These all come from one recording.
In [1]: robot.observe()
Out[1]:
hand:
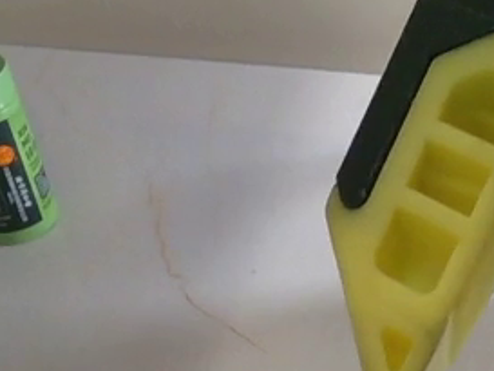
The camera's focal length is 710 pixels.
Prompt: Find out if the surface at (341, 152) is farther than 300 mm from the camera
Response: yep

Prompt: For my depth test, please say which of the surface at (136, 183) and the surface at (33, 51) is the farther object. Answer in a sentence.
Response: The surface at (33, 51) lies farther out.

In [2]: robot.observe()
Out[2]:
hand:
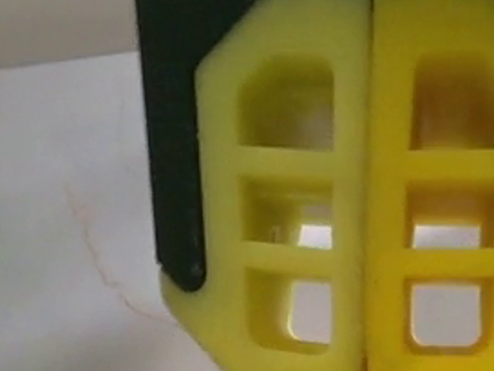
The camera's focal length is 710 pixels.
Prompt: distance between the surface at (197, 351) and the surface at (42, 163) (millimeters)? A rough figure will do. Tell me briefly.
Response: Straight line: 229 mm.

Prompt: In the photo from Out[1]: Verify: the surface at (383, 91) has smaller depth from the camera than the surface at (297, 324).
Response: yep

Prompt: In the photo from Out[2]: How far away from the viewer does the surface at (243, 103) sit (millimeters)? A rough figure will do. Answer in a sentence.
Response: It's about 81 mm away.

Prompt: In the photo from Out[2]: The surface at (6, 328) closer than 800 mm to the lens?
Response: yep

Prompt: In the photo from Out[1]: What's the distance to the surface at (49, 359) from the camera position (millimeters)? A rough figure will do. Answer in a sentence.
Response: The depth is 381 mm.

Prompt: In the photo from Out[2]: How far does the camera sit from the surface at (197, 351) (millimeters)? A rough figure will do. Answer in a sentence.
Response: I'd say 365 mm.

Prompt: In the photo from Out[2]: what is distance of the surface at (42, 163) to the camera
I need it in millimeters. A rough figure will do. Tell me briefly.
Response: About 533 mm.

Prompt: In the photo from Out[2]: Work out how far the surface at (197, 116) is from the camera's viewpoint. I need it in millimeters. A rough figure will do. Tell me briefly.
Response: Looks like 82 mm.

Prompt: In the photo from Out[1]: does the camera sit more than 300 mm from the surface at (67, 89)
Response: yep

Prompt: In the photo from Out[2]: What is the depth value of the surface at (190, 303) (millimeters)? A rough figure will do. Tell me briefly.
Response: Approximately 85 mm.

